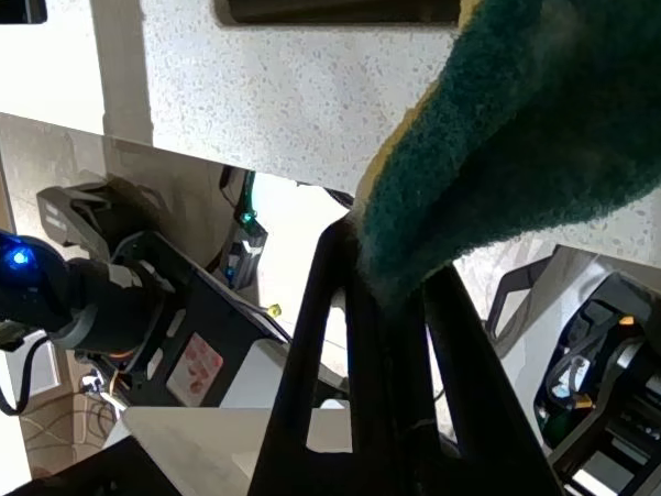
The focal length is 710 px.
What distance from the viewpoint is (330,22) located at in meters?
0.459

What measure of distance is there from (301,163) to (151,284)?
0.260 meters

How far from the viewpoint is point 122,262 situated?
690 millimetres

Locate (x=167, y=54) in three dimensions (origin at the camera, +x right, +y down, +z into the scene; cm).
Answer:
(-12.8, -15.1, 55.7)

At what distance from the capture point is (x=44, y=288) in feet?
1.832

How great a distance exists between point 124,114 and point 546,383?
2.600 feet

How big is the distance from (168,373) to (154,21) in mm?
312

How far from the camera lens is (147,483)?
1.031 feet

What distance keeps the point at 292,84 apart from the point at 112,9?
0.226 meters

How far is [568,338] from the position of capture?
1.086 m

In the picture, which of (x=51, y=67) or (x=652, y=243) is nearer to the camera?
(x=652, y=243)

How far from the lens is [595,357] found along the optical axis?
1.075 m

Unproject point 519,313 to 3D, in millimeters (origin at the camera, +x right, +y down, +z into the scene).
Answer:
(297, 106, 1136)

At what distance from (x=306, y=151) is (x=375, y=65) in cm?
8.3

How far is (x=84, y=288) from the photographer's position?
0.599 metres

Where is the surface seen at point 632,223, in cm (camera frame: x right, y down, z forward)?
(13.4, -1.1, 32.0)

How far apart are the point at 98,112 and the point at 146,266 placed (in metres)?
0.151

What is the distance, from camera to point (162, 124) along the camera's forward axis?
0.587 m

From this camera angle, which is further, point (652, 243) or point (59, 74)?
point (59, 74)

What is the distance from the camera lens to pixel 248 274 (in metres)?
1.981
